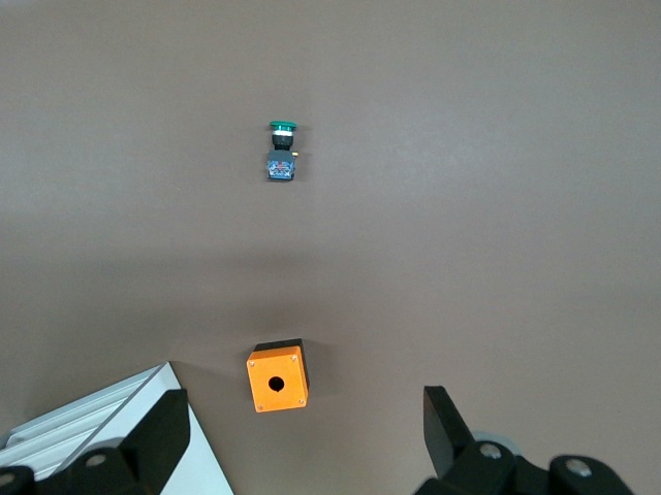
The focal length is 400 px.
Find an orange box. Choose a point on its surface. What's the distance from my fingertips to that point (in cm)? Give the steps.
Where the fingertips would meet: pixel (306, 394), depth ≈ 16.4 cm
Orange box: pixel (276, 363), depth ≈ 54.9 cm
Forward = object depth − fingertip depth = 54.9 − 16.4 = 38.5 cm
Right of the fingertips ≈ -6.7 cm
Down from the fingertips ≈ 9.8 cm
Total distance = √(forward² + right² + down²) = √(38.5² + (-6.7)² + 9.8²) = 40.3 cm
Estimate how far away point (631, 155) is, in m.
0.558
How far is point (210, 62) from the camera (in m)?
0.557
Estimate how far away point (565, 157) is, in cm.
56.1
